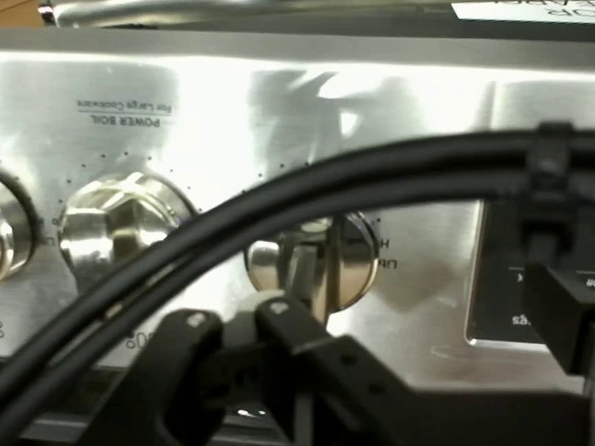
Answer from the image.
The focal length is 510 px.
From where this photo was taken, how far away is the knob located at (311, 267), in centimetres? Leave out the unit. 16.0
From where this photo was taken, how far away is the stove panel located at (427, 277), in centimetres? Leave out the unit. 19.5
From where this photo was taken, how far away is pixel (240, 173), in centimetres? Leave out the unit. 19.2
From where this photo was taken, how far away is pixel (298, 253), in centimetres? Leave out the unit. 16.2
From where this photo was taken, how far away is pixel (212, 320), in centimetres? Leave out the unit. 11.8
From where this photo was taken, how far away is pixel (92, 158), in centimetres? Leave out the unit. 19.8
